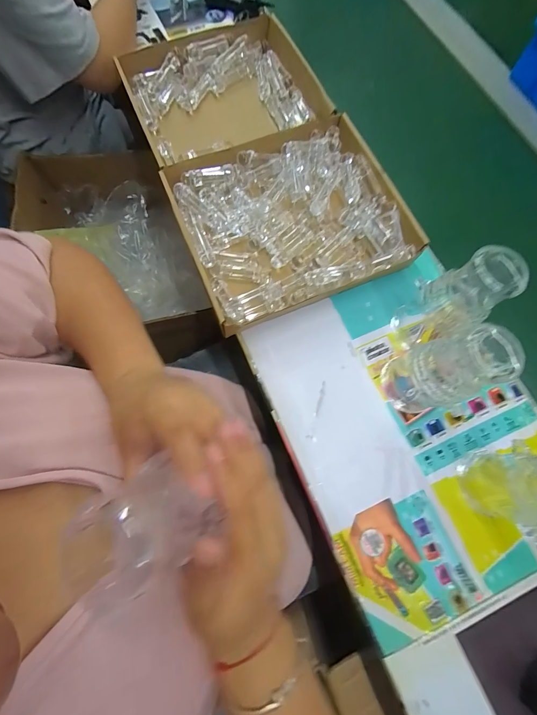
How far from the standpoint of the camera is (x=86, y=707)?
169mm

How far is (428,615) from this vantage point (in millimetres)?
387

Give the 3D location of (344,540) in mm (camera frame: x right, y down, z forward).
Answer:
(92, 223, 404)

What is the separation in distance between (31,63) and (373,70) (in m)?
0.732

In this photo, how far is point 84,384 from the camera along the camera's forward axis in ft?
0.943

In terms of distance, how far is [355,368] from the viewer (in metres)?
0.454

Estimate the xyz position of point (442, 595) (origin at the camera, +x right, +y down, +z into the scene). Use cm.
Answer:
(20.3, 27.8, 39.2)

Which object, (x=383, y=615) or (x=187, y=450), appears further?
(x=383, y=615)

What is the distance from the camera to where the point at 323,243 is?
1.595ft

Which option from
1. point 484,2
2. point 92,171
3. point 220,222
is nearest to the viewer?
point 220,222

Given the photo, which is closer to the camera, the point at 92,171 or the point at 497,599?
the point at 497,599

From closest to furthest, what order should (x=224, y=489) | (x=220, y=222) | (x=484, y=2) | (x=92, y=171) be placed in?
(x=224, y=489) < (x=220, y=222) < (x=92, y=171) < (x=484, y=2)

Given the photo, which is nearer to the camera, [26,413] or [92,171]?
[26,413]

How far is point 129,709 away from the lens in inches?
7.04

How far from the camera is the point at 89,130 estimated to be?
2.113ft

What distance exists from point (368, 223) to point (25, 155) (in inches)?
28.76

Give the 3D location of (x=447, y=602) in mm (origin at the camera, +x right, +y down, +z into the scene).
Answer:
(207, 284, 391)

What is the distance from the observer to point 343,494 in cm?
42.0

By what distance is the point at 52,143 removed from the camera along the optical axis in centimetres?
64.8

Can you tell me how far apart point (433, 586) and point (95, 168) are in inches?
37.12

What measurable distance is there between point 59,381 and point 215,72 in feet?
2.036

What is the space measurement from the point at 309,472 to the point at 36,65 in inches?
30.54

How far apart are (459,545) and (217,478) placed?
1.220 ft
